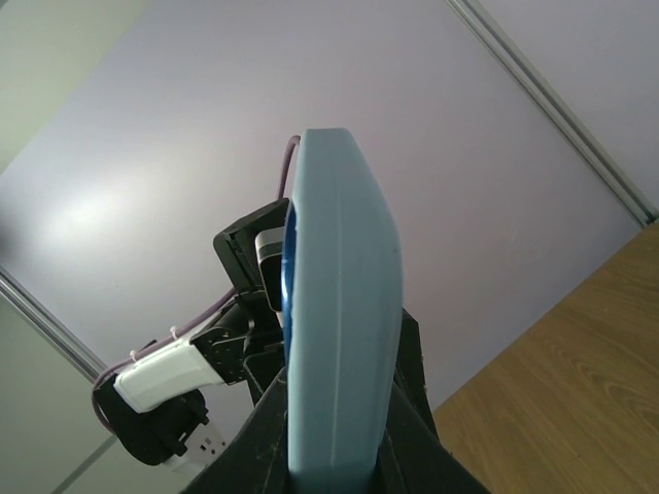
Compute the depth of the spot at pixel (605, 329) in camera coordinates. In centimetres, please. Around 60.7 cm.
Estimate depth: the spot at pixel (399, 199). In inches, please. I'd say 30.8 in.
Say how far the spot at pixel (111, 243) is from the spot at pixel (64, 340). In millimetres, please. That's roughly 233 mm.
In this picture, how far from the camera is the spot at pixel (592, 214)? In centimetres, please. 77.5 cm from the camera.
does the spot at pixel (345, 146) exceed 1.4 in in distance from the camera yes
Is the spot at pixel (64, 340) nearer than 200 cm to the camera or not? yes
